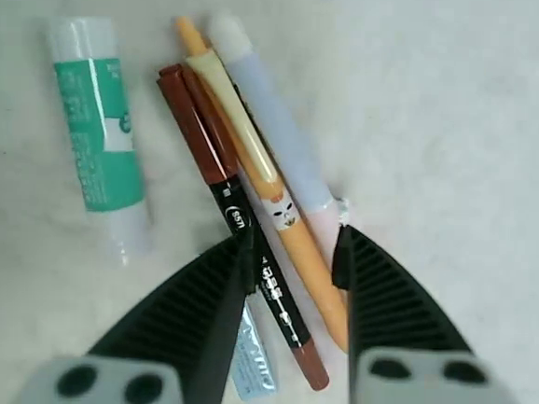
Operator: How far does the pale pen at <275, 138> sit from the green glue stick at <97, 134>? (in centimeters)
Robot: 6 centimeters
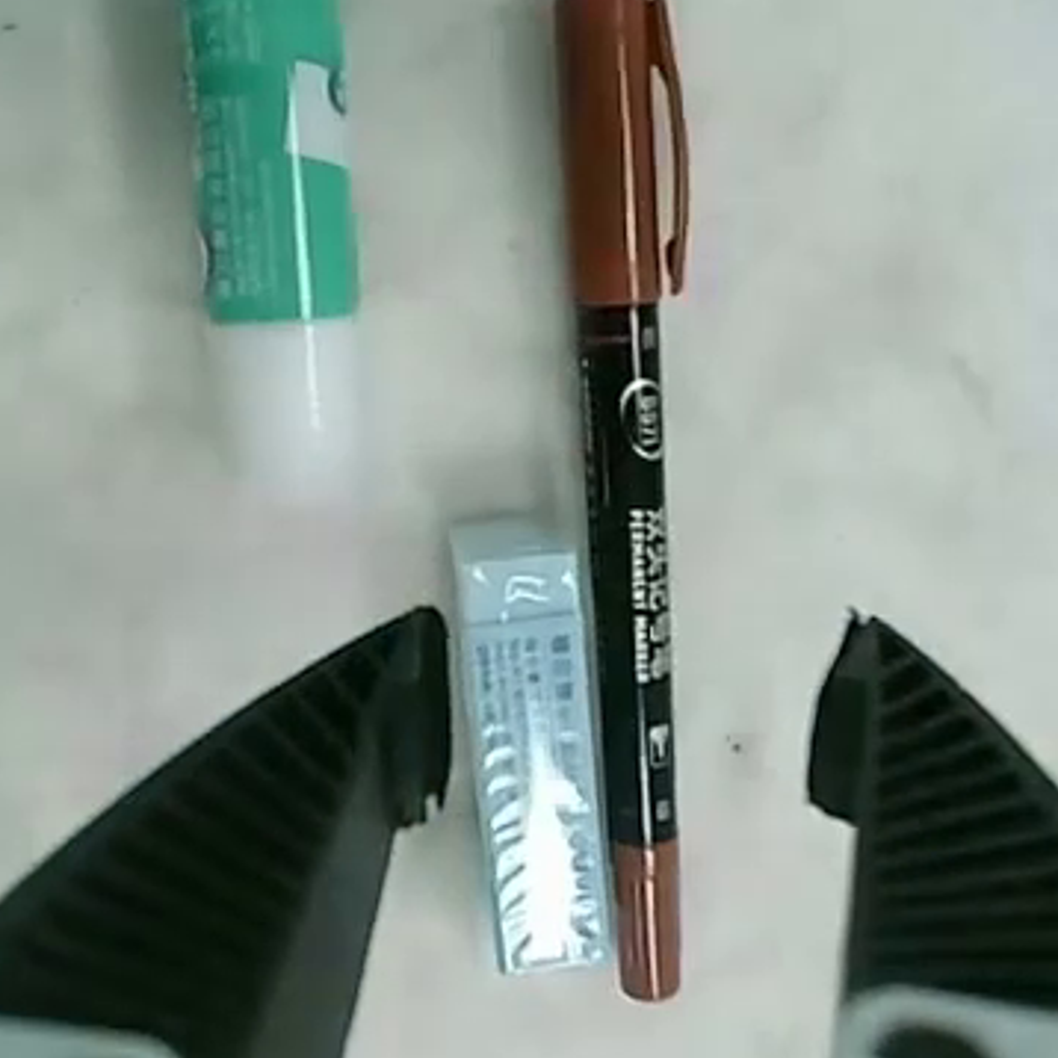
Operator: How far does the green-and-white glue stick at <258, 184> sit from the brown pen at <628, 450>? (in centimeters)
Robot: 6 centimeters
